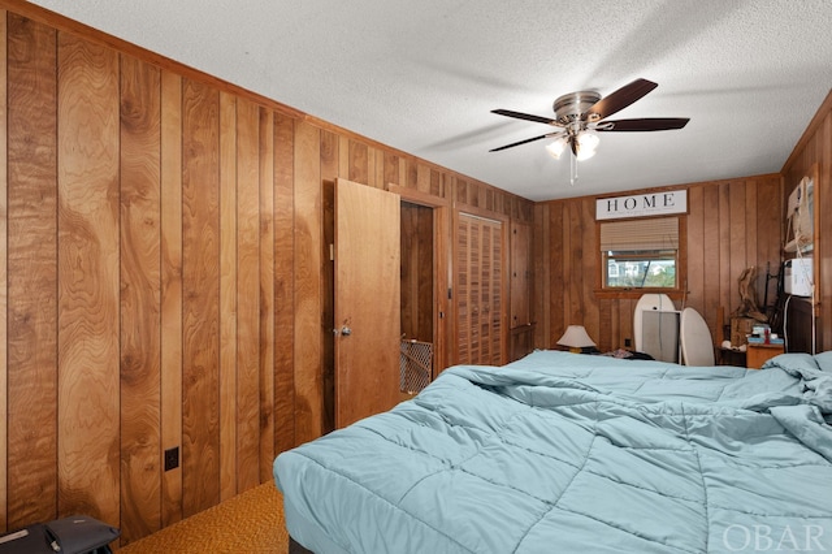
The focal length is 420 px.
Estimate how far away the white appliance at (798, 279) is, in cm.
314.3
